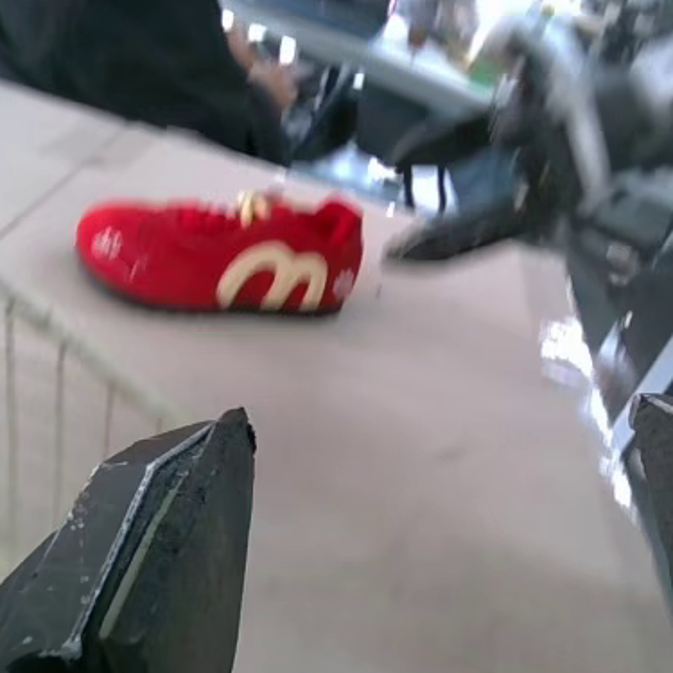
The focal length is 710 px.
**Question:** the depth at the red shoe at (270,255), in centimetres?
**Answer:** Roughly 39.5 centimetres

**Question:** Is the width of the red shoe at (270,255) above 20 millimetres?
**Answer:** Yes

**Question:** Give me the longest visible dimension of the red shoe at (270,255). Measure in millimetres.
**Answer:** Roughly 159 millimetres

